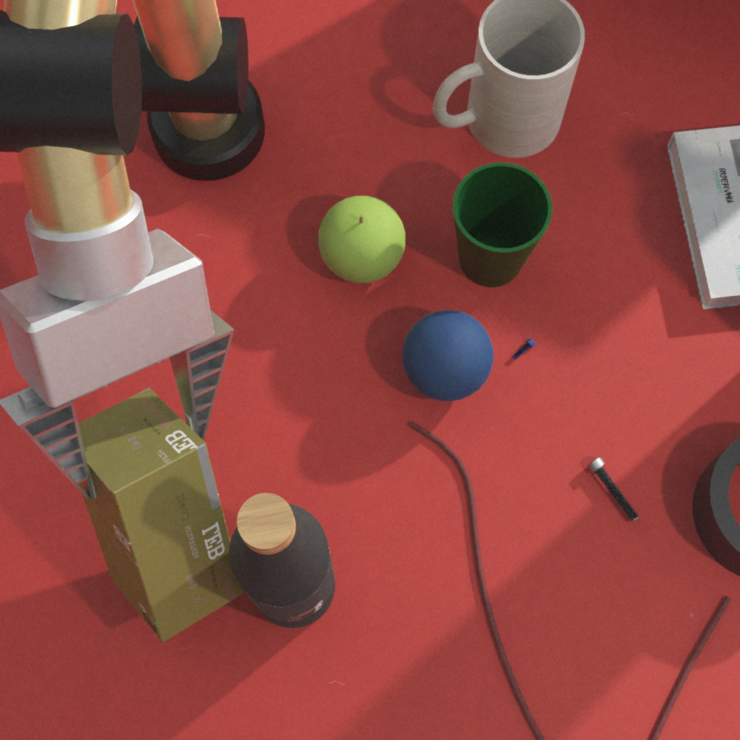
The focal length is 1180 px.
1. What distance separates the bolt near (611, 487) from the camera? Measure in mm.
857 millimetres
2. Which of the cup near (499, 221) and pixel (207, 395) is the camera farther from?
the cup near (499, 221)
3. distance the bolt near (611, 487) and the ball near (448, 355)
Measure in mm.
155 millimetres
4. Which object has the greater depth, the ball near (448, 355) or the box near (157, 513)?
the ball
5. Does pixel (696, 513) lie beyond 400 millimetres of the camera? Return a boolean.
true
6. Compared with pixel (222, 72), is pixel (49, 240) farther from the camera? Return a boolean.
false
